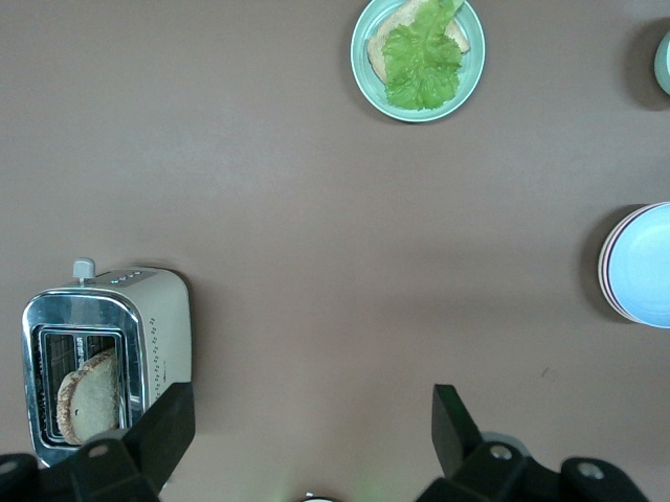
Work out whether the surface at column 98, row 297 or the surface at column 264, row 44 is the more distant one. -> surface at column 264, row 44
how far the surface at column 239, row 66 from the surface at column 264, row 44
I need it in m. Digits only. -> 0.051
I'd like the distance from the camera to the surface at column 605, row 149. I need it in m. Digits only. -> 0.638
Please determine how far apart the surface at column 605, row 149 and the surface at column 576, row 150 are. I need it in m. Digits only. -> 0.047
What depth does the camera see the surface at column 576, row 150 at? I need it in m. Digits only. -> 0.638
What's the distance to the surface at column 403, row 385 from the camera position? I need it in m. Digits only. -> 0.691
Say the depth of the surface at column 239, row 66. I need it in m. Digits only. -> 0.620
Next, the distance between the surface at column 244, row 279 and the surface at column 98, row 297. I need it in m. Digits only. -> 0.221
